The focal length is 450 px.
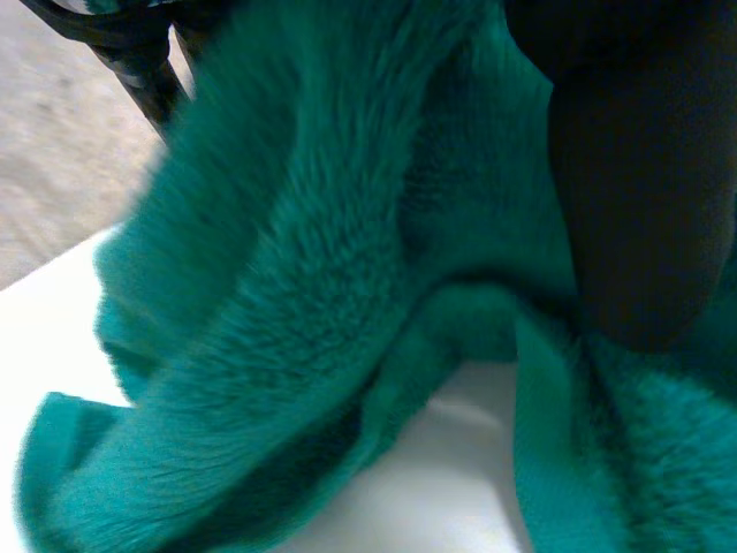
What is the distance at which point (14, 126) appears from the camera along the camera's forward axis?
504 millimetres

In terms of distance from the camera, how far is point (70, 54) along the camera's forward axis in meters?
0.536

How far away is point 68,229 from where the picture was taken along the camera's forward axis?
556 mm

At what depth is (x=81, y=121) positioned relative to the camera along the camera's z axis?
0.553m

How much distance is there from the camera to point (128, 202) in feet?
1.985

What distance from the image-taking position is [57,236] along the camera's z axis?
0.548 metres

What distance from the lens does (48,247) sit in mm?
542

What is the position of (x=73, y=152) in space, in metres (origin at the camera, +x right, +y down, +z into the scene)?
(-0.364, -0.157, 0.551)

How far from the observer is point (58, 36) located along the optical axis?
0.524 m

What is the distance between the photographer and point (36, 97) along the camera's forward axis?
1.694 feet
